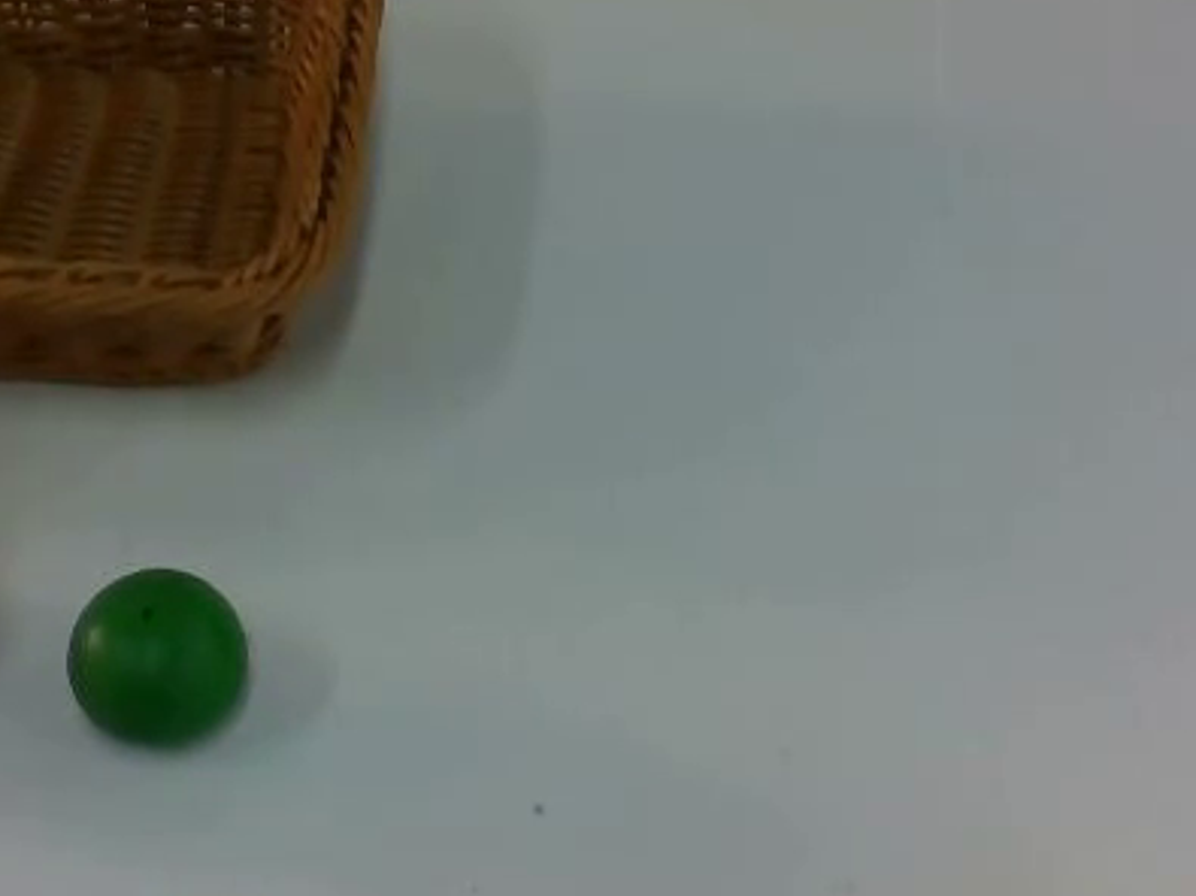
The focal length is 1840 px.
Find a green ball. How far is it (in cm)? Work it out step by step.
Pixel: (161, 655)
Endpoints: (68, 658), (246, 658)
Span in pixels = 246 - 68 = 178 px
Actual span ~ 4.3 cm
Distance from the camera = focal length * actual span / span in pixels = 1840 * 4.3 / 178 = 44.4 cm
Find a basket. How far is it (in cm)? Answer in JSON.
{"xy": [107, 80], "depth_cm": 61.5}
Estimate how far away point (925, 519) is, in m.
0.49
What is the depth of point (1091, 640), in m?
0.47
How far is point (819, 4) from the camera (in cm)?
64.3
